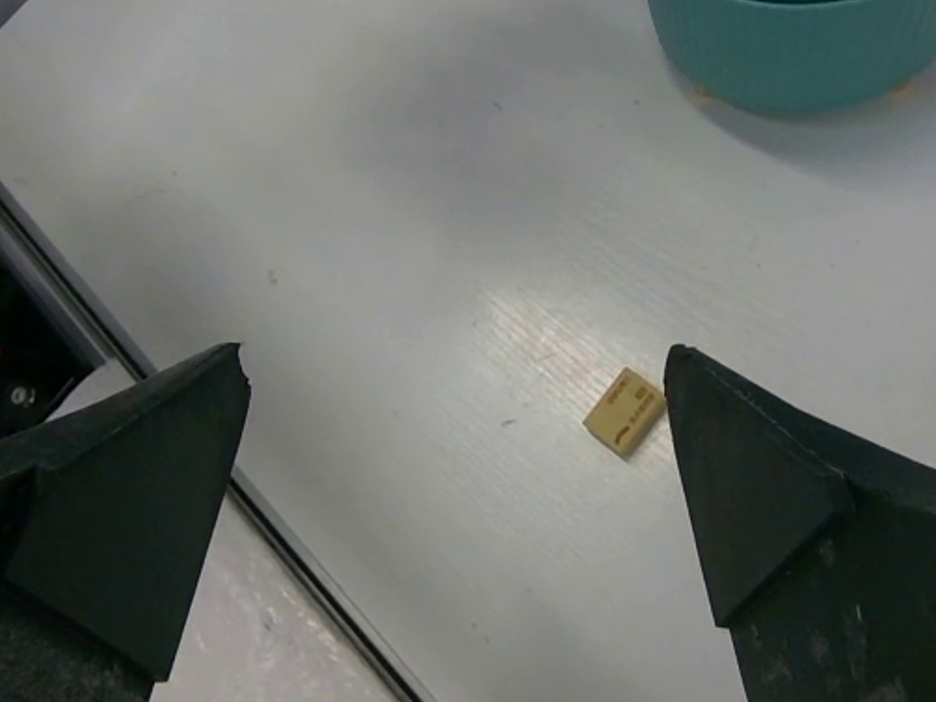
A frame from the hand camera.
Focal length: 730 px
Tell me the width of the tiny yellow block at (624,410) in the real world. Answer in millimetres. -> It measures about 24 mm.
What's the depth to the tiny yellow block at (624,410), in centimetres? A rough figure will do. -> Estimated at 32 cm.
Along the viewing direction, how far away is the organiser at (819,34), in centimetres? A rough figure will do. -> About 28 cm from the camera.
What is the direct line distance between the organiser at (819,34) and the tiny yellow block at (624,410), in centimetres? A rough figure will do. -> Roughly 17 cm.
